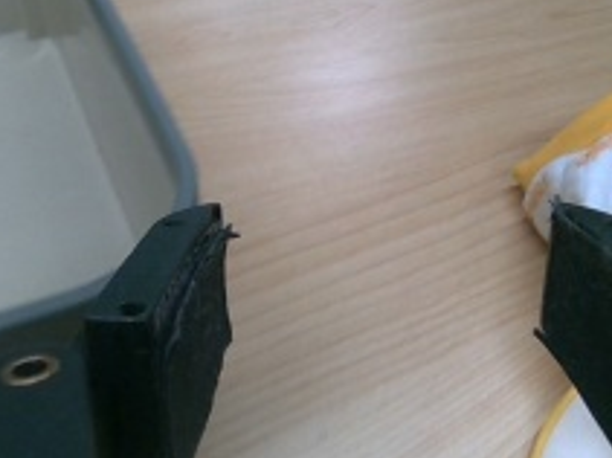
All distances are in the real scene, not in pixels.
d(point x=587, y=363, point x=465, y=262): 7.0 inches
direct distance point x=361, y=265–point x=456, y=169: 3.1 inches
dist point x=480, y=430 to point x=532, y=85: 8.6 inches
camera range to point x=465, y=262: 10.4 inches
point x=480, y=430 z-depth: 8.5 inches
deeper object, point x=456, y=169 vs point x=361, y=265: point x=456, y=169
